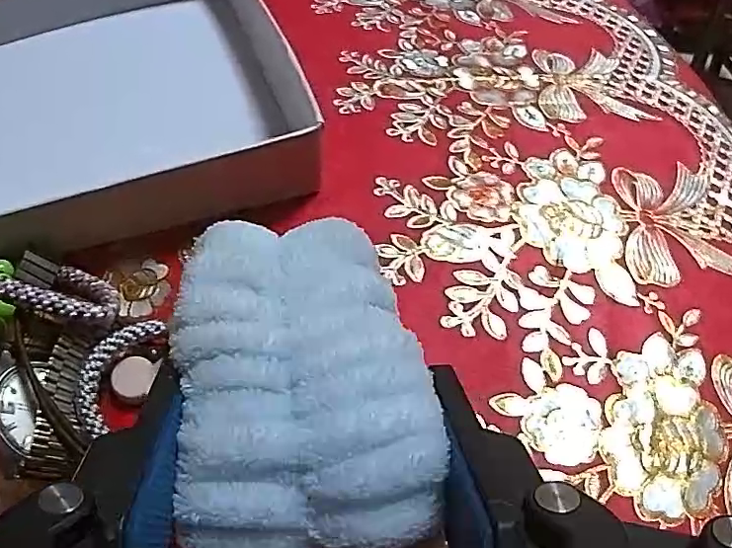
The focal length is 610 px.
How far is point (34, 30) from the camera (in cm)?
36.0
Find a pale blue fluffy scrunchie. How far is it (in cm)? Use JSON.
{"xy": [315, 446], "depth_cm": 9.4}
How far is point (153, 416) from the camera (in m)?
0.097
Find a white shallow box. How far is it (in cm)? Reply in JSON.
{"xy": [73, 112], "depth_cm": 30.0}
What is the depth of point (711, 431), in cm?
16.7
